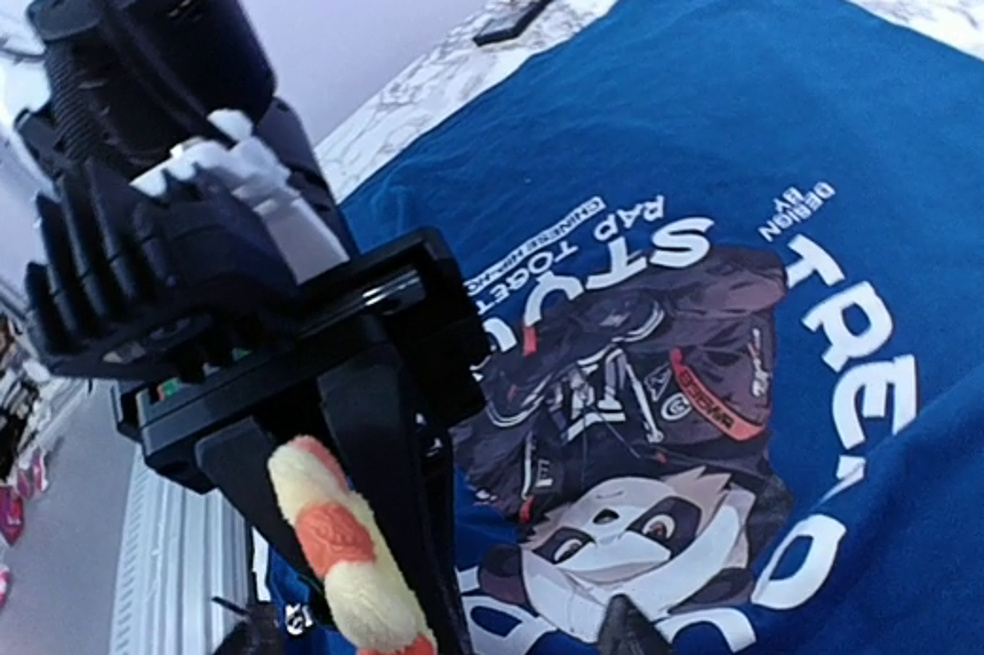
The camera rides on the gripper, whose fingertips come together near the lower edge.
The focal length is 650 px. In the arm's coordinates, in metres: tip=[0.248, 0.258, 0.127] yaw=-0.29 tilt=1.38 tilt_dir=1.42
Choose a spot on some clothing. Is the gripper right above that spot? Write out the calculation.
Clothing: at (735, 216)
Going straight down, the gripper lands at: (440, 630)
Offset right in the picture ≈ 0.086 m
Offset up in the picture ≈ 0.175 m
Picture right, in the arm's axes = (cos(yaw), sin(yaw)) = (cos(-0.29), sin(-0.29)) = (0.958, -0.286)
Picture up, in the arm's axes = (-sin(yaw), cos(yaw)) = (0.286, 0.958)
Move = offset right × picture right + offset up × picture up = 0.086 × (0.958, -0.286) + 0.175 × (0.286, 0.958) = (0.132, 0.143) m
New position = tip + move = (0.248, 0.258) + (0.132, 0.143) = (0.380, 0.401) m
Length of the move = √(0.132² + 0.143²) = 0.195 m
Lined up (within 0.02 m)? 0.195 ≥ 0.02, so no
